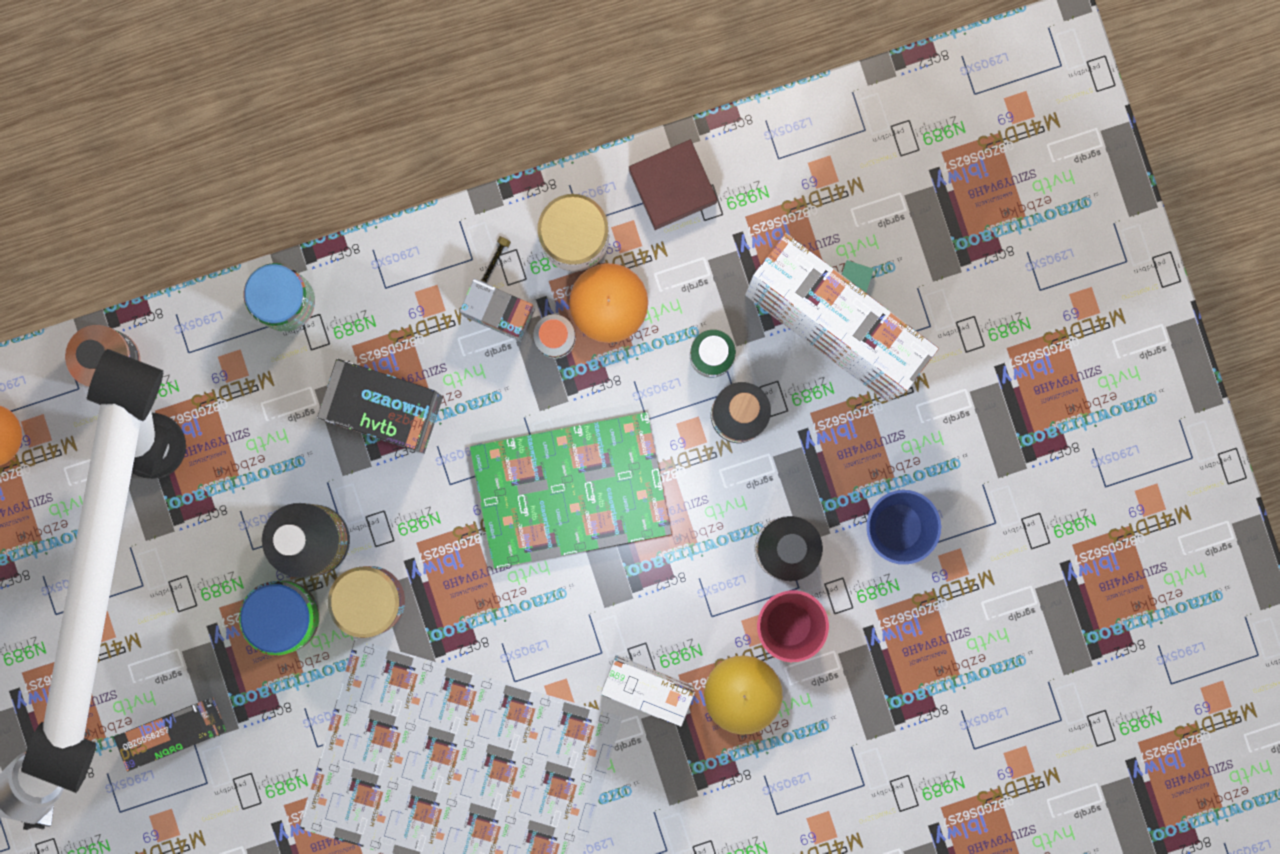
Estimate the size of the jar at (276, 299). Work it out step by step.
True size ≈ 6.3 cm
Edges: (260, 321), (298, 273)
Apparent size = √((298 - 260)² + (321 - 273)²) = 61 px
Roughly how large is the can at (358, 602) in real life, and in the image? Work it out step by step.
True size ≈ 7.9 cm
Edges: (328, 602), (404, 602)
Apparent size = 404 - 328 = 76 px
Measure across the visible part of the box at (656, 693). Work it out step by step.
True size ≈ 8.7 cm
Edges: (608, 674), (688, 706)
Apparent size = √((688 - 608)² + (706 - 674)²) = 86 px
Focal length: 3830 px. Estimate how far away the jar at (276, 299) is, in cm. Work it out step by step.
Depth = focal length · true size / apparent size = 3830 · 6.3 / 61 = 395.6 cm
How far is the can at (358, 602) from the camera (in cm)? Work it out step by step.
Depth = focal length · true size / apparent size = 3830 · 7.9 / 76 = 398.1 cm
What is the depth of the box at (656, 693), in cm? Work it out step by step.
Depth = focal length · true size / apparent size = 3830 · 8.7 / 86 = 387.5 cm
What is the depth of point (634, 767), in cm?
407.1
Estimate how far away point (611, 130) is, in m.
4.731
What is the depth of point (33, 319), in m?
4.724
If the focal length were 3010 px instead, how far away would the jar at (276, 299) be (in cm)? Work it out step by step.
Depth = focal length · true size / apparent size = 3010 · 6.3 / 61 = 310.9 cm
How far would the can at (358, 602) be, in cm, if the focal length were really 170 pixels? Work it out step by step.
Depth = focal length · true size / apparent size = 170 · 7.9 / 76 = 17.7 cm
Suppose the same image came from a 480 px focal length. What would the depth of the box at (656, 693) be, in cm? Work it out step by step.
Depth = focal length · true size / apparent size = 480 · 8.7 / 86 = 48.6 cm
